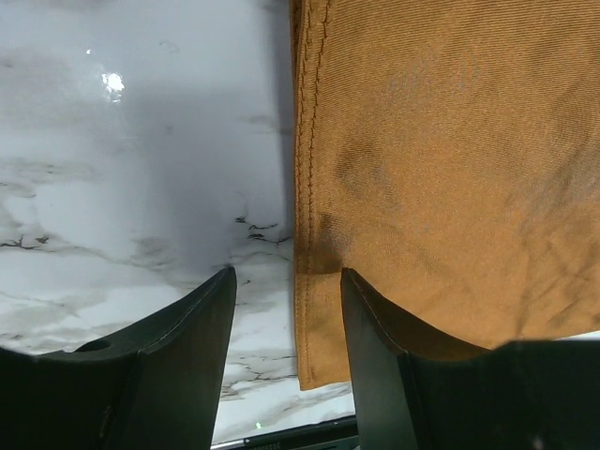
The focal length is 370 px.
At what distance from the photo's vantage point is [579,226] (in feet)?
0.56

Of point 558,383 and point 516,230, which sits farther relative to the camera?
point 516,230

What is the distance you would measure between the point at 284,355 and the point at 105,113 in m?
0.15

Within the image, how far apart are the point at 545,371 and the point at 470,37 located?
0.10 metres

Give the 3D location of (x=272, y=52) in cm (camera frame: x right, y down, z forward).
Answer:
(-0.8, -4.6, 9.5)

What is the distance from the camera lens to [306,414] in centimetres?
27.0

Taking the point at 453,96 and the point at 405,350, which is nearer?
the point at 405,350

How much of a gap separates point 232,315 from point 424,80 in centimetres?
10.4

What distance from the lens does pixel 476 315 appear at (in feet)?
0.68

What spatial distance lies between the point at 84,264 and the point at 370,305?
0.339 feet

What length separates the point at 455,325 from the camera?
8.22 inches

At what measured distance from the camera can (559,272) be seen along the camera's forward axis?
19.2 cm

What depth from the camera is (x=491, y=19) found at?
0.10 metres

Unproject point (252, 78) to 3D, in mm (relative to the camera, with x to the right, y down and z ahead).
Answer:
(-13, -41, 99)

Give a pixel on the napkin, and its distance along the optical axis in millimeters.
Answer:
[441,142], 123 millimeters

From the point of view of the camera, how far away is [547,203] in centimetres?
15.4

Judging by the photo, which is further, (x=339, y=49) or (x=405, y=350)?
(x=339, y=49)

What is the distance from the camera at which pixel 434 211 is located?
0.474ft
